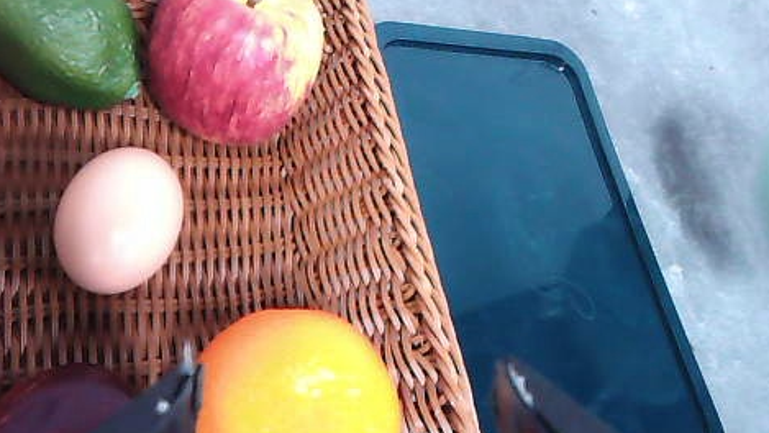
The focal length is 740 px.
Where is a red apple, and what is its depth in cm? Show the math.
Position in the image: (238, 31)
Endpoints: (155, 18), (310, 84)
Size in pixels = √((310 − 155)² + (84 − 18)²) = 168 px
Real size ≈ 6.7 cm
Distance = focal length × real size ÷ size in pixels = 740 × 6.7 ÷ 168 = 29.5 cm
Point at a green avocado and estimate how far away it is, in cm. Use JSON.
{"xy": [23, 0], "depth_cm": 27.3}
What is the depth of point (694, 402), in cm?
40.7
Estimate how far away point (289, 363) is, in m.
0.249
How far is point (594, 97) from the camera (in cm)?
47.9
